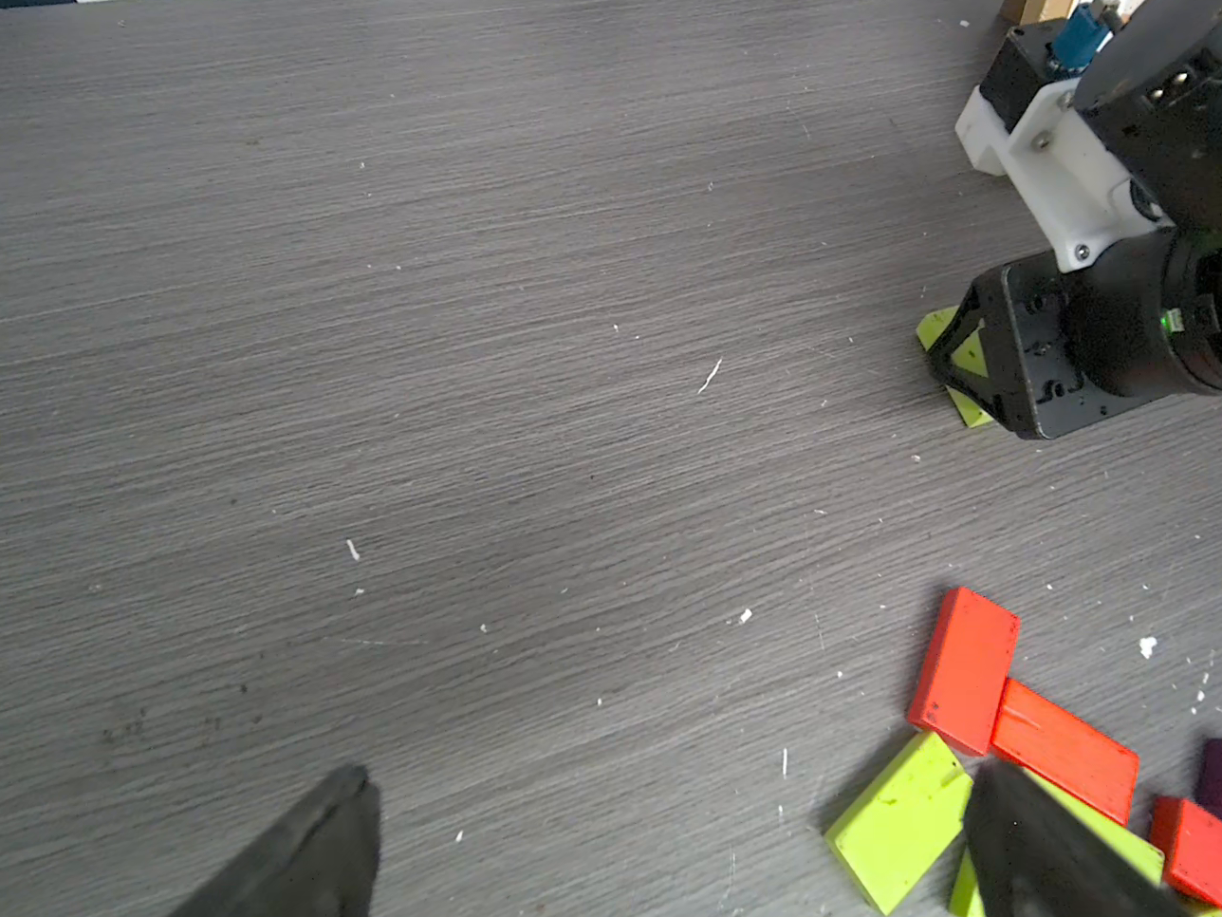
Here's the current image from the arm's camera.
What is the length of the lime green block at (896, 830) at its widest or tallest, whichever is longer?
~59mm.

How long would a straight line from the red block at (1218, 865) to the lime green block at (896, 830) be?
~130mm.

